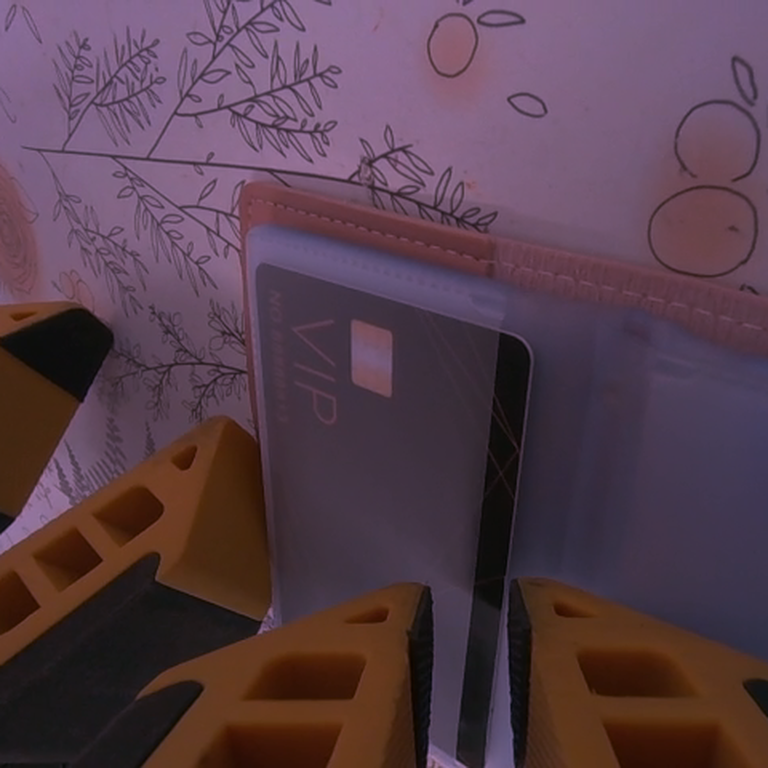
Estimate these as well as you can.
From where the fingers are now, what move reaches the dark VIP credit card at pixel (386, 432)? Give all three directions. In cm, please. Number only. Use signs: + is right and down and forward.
-1.4, -1.8, +2.1
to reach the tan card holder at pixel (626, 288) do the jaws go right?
Yes
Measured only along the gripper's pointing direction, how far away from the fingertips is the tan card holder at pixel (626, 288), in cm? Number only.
0.9
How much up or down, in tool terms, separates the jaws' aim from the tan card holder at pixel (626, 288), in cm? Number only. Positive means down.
-4.7
